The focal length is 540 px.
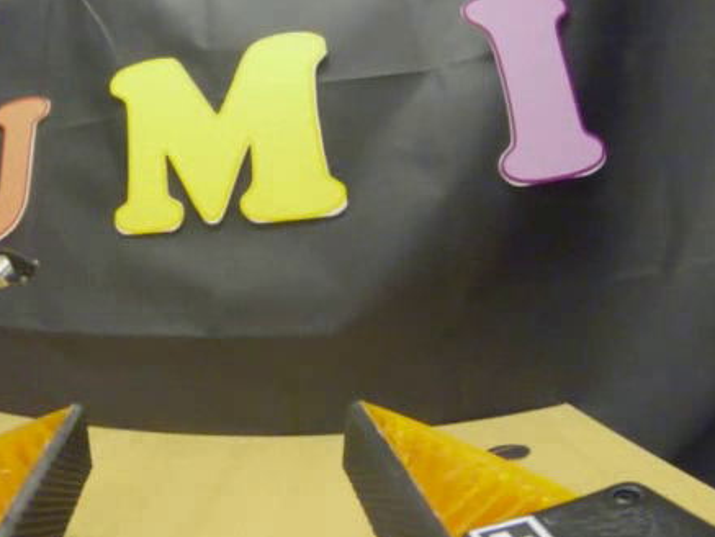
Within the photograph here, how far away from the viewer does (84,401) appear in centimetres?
71.2

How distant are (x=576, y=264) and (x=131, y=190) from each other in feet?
2.177

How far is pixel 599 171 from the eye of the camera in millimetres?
636

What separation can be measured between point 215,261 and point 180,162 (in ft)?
0.602

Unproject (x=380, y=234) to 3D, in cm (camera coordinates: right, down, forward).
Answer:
(3.1, -4.9, 69.0)

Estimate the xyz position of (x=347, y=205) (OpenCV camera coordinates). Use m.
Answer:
(-0.013, -0.095, 0.703)

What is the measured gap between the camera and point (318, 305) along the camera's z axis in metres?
0.698

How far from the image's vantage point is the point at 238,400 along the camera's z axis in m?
0.710

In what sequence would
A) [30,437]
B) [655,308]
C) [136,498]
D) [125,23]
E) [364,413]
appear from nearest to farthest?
1. [30,437]
2. [364,413]
3. [136,498]
4. [655,308]
5. [125,23]

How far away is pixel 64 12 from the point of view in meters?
0.768

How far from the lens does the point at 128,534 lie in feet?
1.406

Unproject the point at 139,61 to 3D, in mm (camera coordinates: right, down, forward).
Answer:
(-355, -391, 756)

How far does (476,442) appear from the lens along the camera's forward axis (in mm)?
641

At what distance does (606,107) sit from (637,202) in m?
0.147

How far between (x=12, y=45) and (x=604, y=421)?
1.286 metres

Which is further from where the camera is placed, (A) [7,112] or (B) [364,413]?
(A) [7,112]

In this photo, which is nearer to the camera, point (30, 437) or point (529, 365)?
point (30, 437)

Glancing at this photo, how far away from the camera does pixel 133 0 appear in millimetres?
752

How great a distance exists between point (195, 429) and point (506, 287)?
48.6 centimetres

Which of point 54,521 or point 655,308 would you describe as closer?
point 54,521

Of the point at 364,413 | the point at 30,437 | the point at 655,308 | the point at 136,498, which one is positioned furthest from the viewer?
the point at 655,308

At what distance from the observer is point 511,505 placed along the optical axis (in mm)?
100

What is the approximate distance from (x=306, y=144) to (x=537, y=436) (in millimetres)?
556
